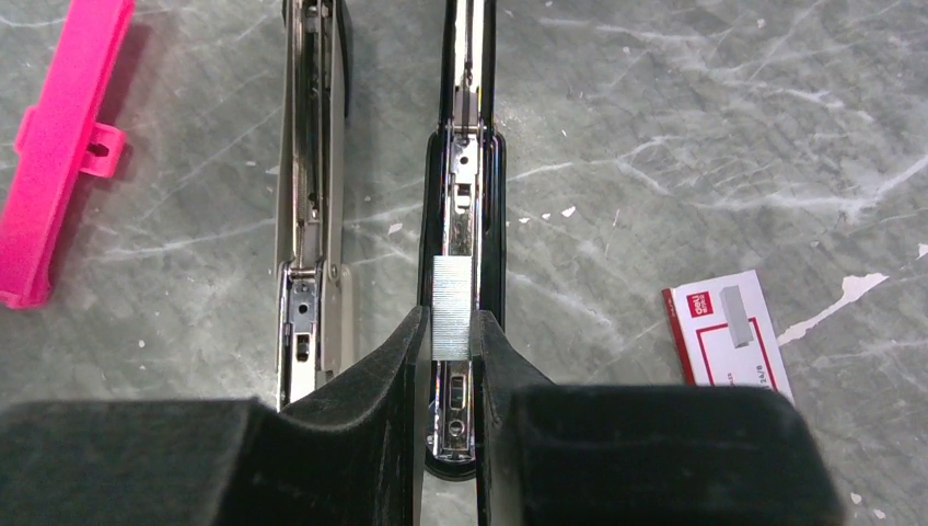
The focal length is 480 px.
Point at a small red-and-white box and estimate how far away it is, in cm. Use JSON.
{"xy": [717, 307], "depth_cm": 20.4}
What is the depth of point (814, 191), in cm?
22.3
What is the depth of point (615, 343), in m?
0.214
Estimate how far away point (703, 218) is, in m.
0.222
